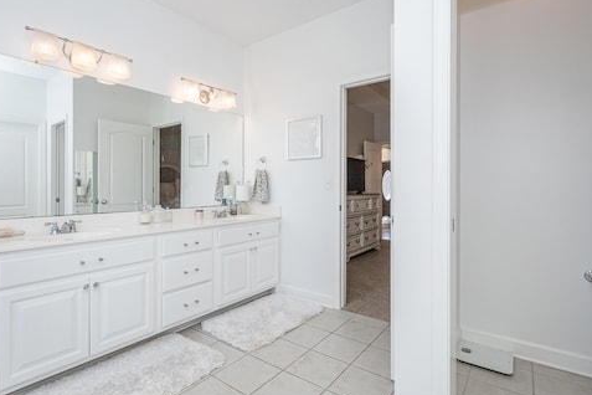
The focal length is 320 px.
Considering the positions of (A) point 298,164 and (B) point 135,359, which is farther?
(A) point 298,164

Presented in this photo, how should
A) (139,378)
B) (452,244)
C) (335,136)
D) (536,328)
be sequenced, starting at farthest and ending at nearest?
1. (335,136)
2. (536,328)
3. (139,378)
4. (452,244)

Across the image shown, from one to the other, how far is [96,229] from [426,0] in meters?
2.60

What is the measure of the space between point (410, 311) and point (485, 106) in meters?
1.60

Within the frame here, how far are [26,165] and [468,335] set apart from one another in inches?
131

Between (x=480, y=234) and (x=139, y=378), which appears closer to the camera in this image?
(x=139, y=378)

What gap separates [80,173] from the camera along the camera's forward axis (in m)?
2.32

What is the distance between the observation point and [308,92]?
3131 mm

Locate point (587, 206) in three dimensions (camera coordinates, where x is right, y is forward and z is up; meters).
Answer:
(1.75, 2.00, -0.05)

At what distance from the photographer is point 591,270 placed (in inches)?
79.1

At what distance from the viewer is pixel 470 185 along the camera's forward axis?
236 centimetres

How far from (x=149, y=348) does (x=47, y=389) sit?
57 centimetres

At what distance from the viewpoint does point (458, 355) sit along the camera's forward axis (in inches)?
86.6

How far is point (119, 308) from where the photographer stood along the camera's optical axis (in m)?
2.01

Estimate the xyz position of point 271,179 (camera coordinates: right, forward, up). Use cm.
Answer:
(-28, 342, 21)

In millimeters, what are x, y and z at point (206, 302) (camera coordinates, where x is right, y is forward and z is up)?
(-735, 2580, -839)

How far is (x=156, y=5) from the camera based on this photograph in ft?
8.76

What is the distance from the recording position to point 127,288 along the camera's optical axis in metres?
2.05

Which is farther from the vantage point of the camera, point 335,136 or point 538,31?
point 335,136

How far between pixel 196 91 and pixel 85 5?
3.57 feet

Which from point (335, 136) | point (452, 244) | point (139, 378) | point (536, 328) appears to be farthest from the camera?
point (335, 136)

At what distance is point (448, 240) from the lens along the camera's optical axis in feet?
4.75

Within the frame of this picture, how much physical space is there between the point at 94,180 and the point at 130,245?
0.76 metres
